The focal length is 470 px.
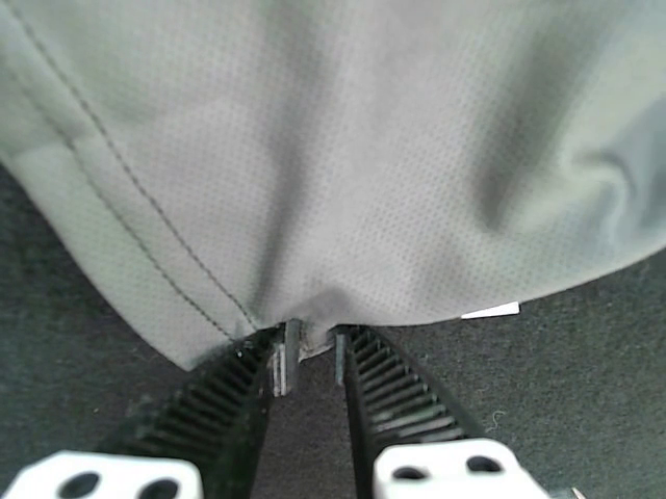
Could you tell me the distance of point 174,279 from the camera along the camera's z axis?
0.471 feet

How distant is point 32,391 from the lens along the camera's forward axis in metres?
0.136

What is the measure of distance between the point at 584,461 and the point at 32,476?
19.2cm

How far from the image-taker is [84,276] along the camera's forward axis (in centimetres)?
12.0

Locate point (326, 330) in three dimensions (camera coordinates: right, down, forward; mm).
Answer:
(2, 29, 159)

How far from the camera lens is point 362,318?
156 millimetres

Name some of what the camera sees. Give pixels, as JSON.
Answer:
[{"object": "small white tag", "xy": [490, 311]}]

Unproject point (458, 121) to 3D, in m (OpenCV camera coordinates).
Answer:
(0.041, -0.037, 0.143)

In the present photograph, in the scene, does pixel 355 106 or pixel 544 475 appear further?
pixel 544 475

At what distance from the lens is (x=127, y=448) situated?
98 millimetres

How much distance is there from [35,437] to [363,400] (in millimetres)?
104

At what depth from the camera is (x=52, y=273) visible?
0.389ft

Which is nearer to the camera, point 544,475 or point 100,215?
point 100,215

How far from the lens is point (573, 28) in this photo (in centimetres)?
13.2

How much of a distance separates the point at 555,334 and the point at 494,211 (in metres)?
0.044

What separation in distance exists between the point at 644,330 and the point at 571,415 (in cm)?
4.1

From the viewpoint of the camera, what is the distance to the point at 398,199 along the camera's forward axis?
0.149 metres

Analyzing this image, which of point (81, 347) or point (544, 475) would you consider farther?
point (544, 475)
